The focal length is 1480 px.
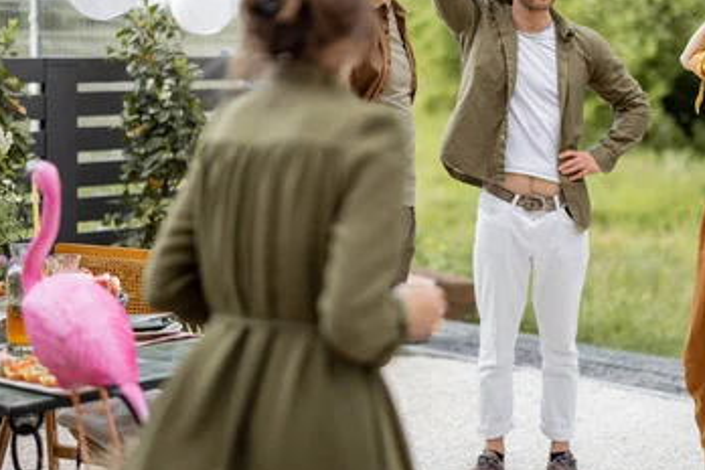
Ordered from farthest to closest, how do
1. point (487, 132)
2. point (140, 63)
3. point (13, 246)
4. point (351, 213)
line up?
1. point (140, 63)
2. point (487, 132)
3. point (13, 246)
4. point (351, 213)

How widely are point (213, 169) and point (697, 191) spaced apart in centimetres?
1069

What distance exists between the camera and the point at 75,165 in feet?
24.9

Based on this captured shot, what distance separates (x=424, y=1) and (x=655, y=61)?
8.30 ft

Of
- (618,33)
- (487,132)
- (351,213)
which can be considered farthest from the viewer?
(618,33)

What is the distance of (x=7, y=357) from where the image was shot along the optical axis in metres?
4.05

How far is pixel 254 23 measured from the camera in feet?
7.76

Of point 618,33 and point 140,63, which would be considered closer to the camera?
point 140,63

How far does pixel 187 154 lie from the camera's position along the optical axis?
7608mm

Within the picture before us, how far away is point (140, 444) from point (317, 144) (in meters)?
0.58

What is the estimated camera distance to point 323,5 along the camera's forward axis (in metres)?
2.33

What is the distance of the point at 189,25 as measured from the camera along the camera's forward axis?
6772 millimetres

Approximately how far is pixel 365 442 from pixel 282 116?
526 millimetres

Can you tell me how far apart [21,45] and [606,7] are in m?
5.63

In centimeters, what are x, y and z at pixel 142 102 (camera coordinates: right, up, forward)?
(-107, 68, 761)

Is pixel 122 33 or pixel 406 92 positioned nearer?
pixel 406 92

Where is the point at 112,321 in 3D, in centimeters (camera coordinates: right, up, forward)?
(-52, -19, 321)

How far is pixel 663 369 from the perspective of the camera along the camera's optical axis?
7975 millimetres

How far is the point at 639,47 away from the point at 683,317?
8.75 feet

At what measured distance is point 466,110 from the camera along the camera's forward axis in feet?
16.9

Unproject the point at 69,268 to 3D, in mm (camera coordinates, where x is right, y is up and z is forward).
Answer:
(-784, -92, 4136)

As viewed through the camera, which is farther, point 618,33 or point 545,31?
point 618,33

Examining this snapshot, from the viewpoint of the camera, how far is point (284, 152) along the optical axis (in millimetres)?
2285
